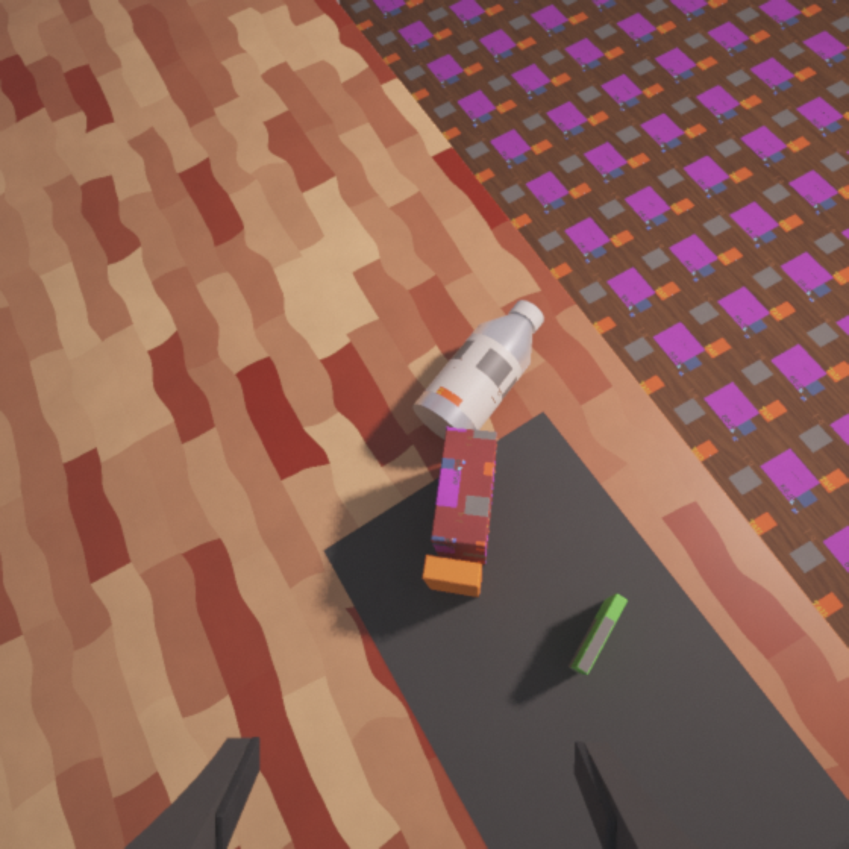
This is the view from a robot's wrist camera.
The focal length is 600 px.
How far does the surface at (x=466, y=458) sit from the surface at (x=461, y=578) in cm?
About 9 cm.

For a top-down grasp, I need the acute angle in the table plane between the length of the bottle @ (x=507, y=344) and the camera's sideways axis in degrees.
About 52 deg.

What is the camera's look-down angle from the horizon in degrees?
About 68 deg.

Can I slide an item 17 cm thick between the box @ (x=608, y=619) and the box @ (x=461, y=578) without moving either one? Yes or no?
No.

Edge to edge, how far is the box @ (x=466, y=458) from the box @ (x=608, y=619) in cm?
About 9 cm.

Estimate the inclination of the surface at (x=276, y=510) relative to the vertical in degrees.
About 90 deg.

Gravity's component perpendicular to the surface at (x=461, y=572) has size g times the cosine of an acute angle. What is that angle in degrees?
About 0 deg.

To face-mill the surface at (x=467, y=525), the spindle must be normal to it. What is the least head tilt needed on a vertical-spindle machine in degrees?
About 0 deg.

